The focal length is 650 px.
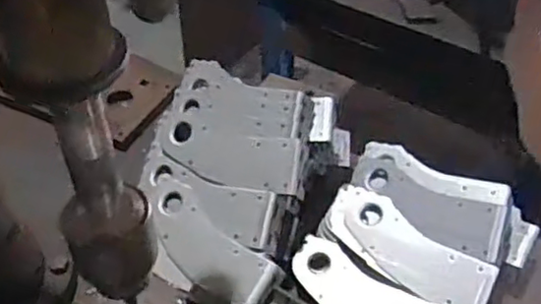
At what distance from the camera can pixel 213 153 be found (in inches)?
28.33

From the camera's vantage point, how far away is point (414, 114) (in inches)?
56.72

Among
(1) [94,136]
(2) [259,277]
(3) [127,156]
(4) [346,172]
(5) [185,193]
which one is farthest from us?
(3) [127,156]

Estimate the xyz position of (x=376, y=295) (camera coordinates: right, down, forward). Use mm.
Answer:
(110, 150, 686)

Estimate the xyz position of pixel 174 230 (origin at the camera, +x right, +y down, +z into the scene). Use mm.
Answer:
(-104, 85, 699)

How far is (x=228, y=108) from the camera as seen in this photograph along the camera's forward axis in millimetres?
739

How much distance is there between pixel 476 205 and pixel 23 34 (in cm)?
55.4

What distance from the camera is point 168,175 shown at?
72.8cm

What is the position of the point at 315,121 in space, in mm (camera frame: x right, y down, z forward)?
(51, -35, 749)

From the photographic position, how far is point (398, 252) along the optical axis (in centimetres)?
70.5

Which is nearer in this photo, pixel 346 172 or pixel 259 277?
pixel 259 277

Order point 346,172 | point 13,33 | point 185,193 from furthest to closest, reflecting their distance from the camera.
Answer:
point 346,172 > point 185,193 > point 13,33

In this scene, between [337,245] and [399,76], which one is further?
[399,76]

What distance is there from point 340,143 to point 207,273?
0.265 m

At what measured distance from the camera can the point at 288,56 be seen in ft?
4.674

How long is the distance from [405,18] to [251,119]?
1.810 feet

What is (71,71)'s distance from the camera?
0.277 meters

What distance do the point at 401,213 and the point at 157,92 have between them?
1.468 feet

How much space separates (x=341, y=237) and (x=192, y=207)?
17.2 centimetres

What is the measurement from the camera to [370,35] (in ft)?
4.479

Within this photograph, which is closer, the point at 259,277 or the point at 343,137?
the point at 259,277

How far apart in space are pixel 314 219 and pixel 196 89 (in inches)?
8.40

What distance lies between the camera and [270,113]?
72.4cm
